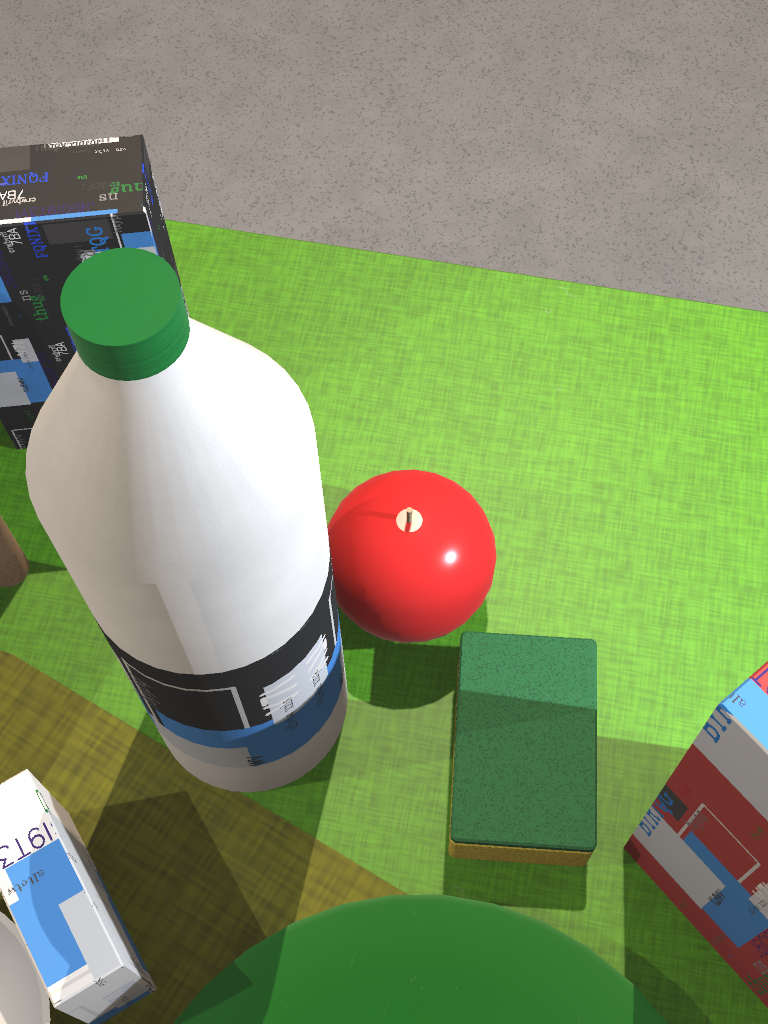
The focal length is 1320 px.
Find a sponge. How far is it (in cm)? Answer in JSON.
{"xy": [525, 750], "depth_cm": 55.7}
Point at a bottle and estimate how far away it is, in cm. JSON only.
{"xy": [193, 525], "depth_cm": 36.9}
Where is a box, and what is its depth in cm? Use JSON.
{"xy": [64, 907], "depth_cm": 49.4}
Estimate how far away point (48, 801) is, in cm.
53.1
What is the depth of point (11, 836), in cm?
50.7
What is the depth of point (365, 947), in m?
0.54
